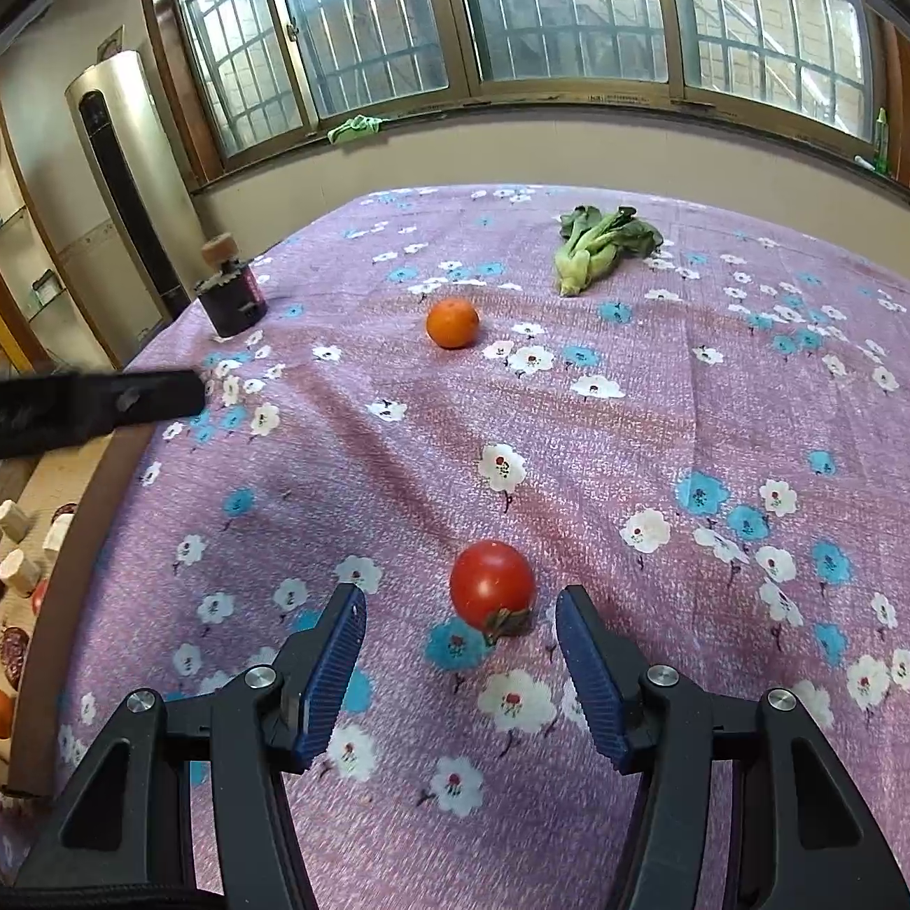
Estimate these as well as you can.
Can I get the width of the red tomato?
2.9 cm
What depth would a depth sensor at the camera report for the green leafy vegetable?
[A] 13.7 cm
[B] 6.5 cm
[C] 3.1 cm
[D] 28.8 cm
[D]
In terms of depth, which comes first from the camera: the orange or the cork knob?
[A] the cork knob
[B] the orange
[B]
